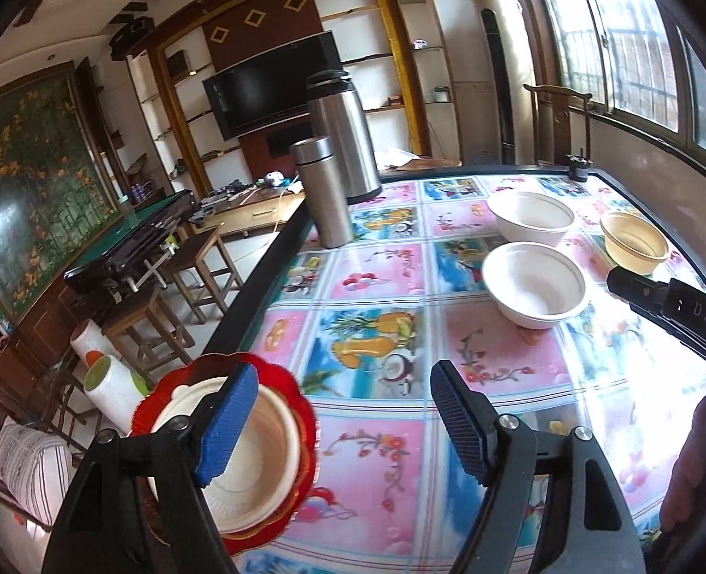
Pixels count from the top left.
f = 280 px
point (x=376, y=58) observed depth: 174.0 centimetres.
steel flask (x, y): (x=323, y=190)
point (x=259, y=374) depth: 25.2 centimetres.
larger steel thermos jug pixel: (x=346, y=139)
